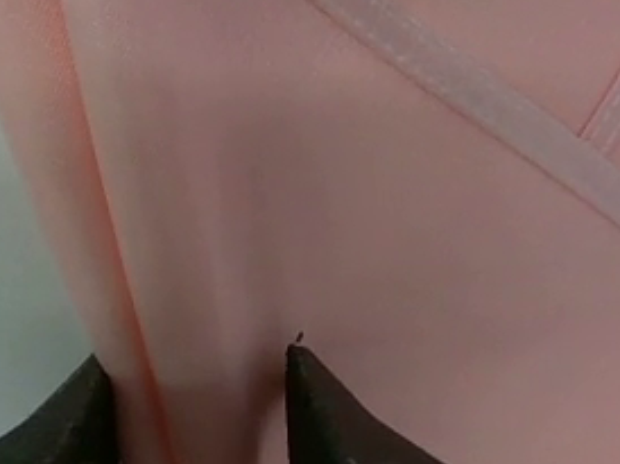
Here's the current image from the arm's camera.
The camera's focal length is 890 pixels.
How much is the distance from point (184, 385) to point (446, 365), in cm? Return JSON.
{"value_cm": 5.0}
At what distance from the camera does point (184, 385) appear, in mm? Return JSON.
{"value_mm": 145}
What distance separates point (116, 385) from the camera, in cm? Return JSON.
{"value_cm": 14.4}
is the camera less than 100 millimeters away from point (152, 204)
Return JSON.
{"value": false}
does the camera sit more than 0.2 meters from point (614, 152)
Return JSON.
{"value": false}
